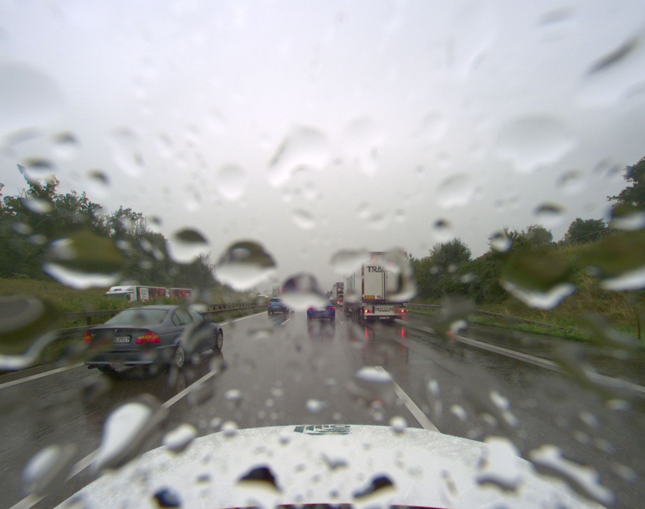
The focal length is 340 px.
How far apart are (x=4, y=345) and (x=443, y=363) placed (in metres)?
9.83

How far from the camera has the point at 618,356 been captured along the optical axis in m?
10.2

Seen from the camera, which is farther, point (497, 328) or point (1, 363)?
point (497, 328)

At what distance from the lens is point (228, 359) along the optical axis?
8.31m

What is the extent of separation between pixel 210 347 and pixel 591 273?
20.5 metres

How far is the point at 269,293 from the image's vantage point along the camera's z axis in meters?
63.9

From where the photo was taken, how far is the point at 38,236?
6404cm

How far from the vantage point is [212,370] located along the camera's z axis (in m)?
6.94

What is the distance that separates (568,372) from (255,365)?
639cm

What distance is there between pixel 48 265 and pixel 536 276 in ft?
244

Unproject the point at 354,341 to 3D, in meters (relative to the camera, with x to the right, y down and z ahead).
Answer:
(1.77, 4.93, 19.12)

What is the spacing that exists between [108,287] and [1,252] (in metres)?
15.6

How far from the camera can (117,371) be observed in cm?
599

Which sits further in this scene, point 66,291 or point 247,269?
point 247,269

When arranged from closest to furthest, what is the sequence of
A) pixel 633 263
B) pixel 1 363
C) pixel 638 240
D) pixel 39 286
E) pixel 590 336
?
pixel 1 363 → pixel 590 336 → pixel 633 263 → pixel 638 240 → pixel 39 286

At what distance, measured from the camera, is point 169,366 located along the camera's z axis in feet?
21.3

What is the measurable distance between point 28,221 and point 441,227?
7510cm

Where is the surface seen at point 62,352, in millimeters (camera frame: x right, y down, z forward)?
(-6867, 2554, 8734)

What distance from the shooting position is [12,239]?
189 ft

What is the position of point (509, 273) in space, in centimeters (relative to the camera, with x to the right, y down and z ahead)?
(1295, 138, 2402)

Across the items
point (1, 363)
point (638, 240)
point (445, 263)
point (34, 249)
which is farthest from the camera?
point (34, 249)

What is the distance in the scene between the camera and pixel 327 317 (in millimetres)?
20167

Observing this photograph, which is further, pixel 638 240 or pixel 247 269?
pixel 247 269
